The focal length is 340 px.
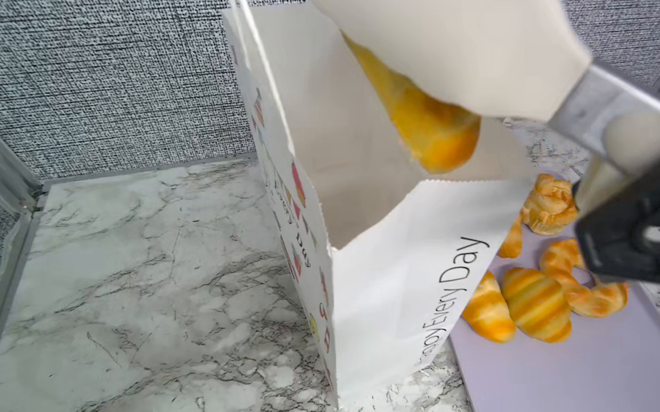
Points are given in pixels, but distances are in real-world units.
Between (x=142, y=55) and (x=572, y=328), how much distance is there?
0.627m

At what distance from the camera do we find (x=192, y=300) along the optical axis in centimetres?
41.5

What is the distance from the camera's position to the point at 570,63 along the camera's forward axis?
70 millimetres

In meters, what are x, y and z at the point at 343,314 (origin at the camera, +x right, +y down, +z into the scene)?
(0.008, 0.055, 0.177)

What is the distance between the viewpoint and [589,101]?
7.2 centimetres

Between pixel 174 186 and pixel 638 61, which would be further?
pixel 638 61

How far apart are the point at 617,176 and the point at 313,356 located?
0.343 meters

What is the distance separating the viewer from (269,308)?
0.405m

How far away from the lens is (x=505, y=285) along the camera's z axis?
15.40 inches

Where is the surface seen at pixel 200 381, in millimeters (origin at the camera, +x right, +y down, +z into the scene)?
(-135, 175, 355)

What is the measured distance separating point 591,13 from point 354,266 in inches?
27.07

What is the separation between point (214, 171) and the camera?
55.4 cm

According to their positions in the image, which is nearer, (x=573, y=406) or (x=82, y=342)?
(x=573, y=406)

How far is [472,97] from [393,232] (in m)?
0.076

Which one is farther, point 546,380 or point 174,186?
point 174,186

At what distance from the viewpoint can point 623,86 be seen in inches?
2.74

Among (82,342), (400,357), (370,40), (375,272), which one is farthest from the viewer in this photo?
(82,342)

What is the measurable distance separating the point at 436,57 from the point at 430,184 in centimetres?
6.1

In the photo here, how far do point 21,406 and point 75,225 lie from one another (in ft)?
0.714

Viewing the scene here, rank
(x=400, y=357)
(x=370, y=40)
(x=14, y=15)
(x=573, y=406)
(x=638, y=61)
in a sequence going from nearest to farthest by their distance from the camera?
(x=370, y=40)
(x=400, y=357)
(x=573, y=406)
(x=14, y=15)
(x=638, y=61)

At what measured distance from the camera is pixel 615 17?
22.78 inches

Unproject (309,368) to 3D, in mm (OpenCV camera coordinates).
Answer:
(-21, 168, 359)

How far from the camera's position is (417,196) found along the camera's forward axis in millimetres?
136
